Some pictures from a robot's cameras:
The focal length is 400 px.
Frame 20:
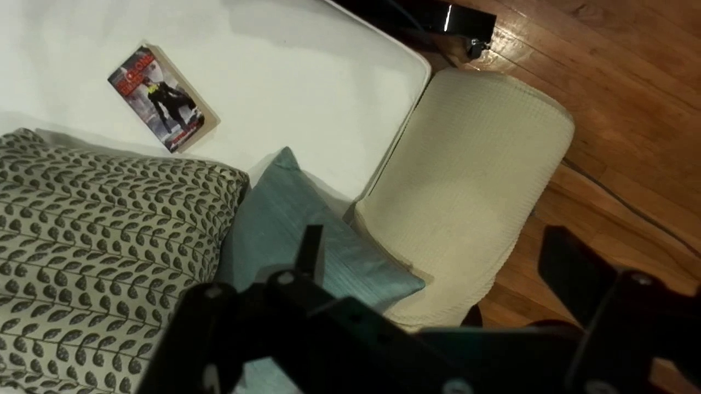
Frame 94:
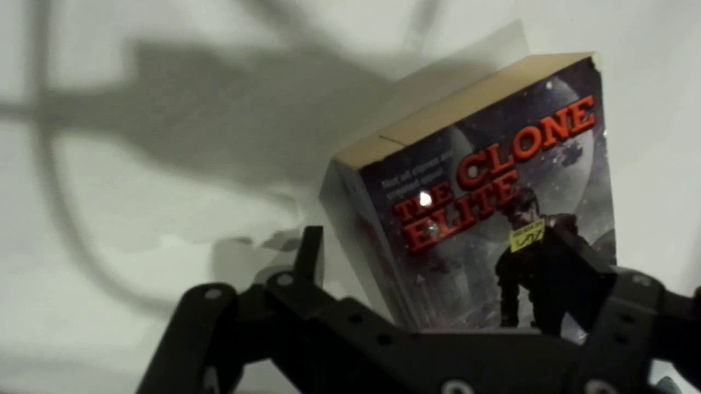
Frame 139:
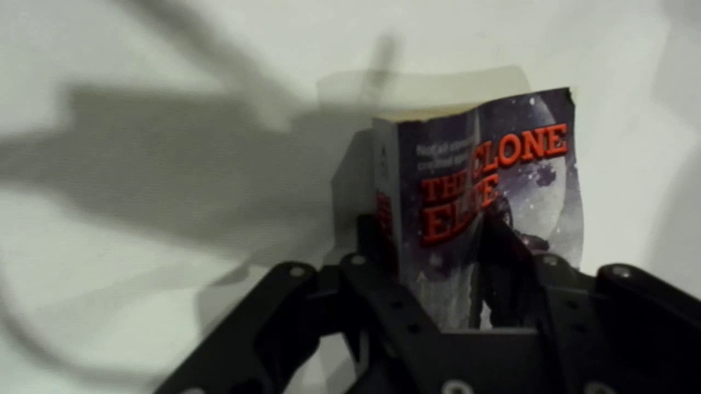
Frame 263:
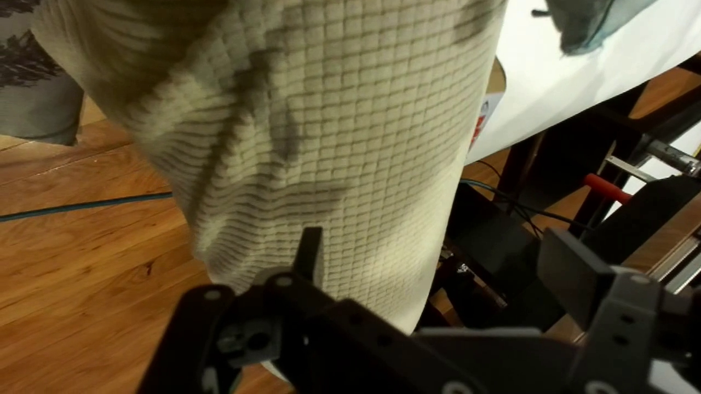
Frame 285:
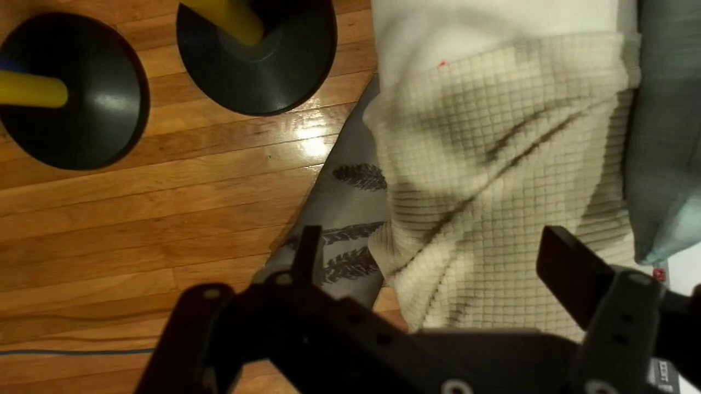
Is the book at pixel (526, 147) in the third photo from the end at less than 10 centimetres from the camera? No
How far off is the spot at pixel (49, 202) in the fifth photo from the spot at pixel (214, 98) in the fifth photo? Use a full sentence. Measured point to point, the spot at pixel (214, 98) in the fifth photo and the spot at pixel (49, 202) in the fifth photo are 54.7 centimetres apart.
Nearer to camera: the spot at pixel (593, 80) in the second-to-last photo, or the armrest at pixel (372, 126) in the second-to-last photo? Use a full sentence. Weighing the spot at pixel (593, 80) in the second-to-last photo against the armrest at pixel (372, 126) in the second-to-last photo for camera distance, the nearer is the armrest at pixel (372, 126) in the second-to-last photo.
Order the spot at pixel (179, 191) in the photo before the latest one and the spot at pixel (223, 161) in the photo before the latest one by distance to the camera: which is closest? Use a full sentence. Between the spot at pixel (179, 191) in the photo before the latest one and the spot at pixel (223, 161) in the photo before the latest one, the lens is nearest to the spot at pixel (223, 161) in the photo before the latest one.
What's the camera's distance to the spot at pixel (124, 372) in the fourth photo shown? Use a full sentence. The spot at pixel (124, 372) in the fourth photo shown lies at roughly 115.8 centimetres from the camera.
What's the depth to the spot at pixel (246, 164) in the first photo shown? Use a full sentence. From the lens, the spot at pixel (246, 164) in the first photo shown is about 80.4 centimetres away.
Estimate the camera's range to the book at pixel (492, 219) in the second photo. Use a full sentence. Along the camera's viewing axis, the book at pixel (492, 219) in the second photo is 16.7 centimetres out.
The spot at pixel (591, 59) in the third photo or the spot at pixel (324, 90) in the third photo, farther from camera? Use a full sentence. Given the spot at pixel (591, 59) in the third photo and the spot at pixel (324, 90) in the third photo, the farther one from the lens is the spot at pixel (591, 59) in the third photo.
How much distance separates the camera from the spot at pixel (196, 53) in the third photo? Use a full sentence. The distance between the camera and the spot at pixel (196, 53) in the third photo comes out to 12.8 centimetres.
